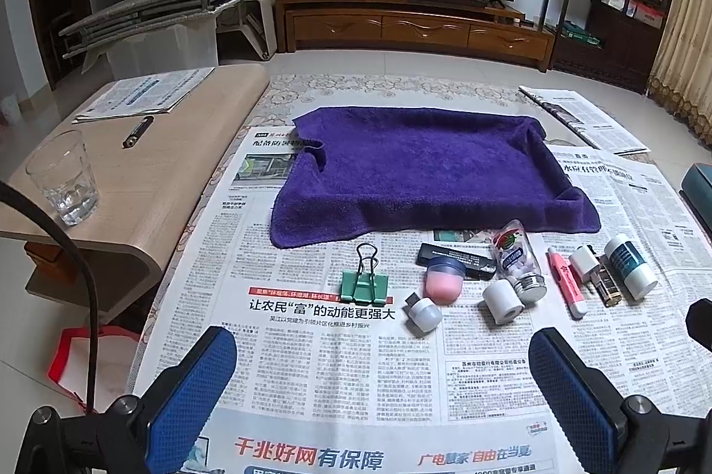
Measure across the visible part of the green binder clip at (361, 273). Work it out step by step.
Physical span ≈ 4.1 cm
Opposite edges: (343, 271), (387, 276)
Span in pixels = √((387 - 343)² + (276 - 271)²) = 44 px
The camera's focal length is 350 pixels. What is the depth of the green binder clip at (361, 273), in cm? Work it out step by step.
Distance = focal length × physical span / span in pixels = 350 × 4.1 / 44 = 32.6 cm
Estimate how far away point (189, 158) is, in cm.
38.9
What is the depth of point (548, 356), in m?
0.091
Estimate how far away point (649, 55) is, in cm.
195.9
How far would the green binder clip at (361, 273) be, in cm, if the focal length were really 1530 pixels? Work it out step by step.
Distance = focal length × physical span / span in pixels = 1530 × 4.1 / 44 = 142.6 cm
